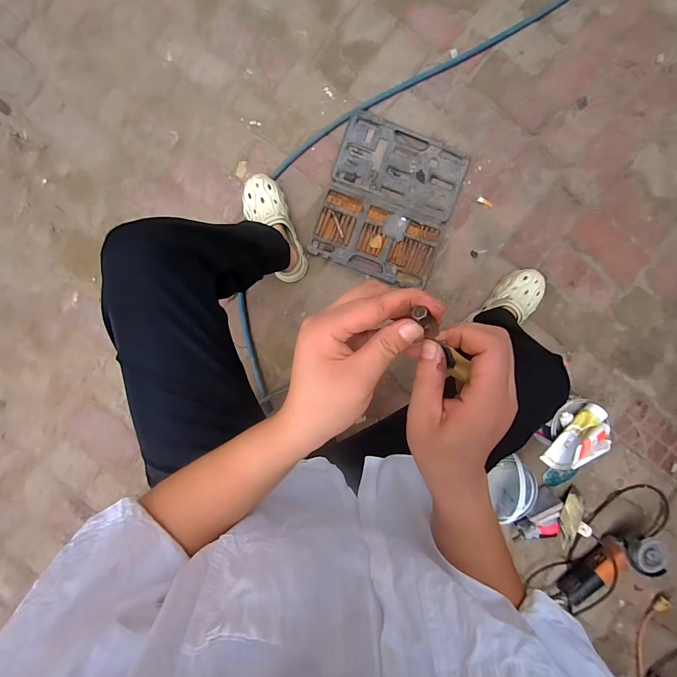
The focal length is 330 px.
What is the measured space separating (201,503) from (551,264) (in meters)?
1.006

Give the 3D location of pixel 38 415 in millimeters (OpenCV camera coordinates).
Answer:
(-812, 209, 894)

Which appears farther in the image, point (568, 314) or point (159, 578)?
point (568, 314)

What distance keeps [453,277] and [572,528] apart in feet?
2.510

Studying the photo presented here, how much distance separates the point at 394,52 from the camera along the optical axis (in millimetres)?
871

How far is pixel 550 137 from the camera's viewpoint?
0.894 metres

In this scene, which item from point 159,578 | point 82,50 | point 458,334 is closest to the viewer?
point 458,334

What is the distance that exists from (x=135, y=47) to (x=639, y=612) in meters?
2.140

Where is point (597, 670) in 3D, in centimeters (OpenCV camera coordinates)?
(20.2, 26.0, 25.8)

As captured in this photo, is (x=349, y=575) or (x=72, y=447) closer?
(x=349, y=575)

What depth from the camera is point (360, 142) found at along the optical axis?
868 mm

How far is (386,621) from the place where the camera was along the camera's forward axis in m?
0.243

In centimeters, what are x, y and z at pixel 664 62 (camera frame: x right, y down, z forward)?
(86.9, -73.6, 88.1)

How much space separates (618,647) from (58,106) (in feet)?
7.292

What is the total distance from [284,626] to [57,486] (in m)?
1.041

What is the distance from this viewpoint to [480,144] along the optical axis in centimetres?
88.2

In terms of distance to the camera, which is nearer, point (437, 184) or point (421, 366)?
point (421, 366)

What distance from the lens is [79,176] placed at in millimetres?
880

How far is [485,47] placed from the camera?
874 millimetres

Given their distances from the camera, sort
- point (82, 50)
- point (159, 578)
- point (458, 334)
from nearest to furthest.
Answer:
point (458, 334)
point (159, 578)
point (82, 50)

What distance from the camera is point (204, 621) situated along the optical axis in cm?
19.7

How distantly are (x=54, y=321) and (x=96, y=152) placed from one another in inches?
18.43

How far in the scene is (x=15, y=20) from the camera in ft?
2.729
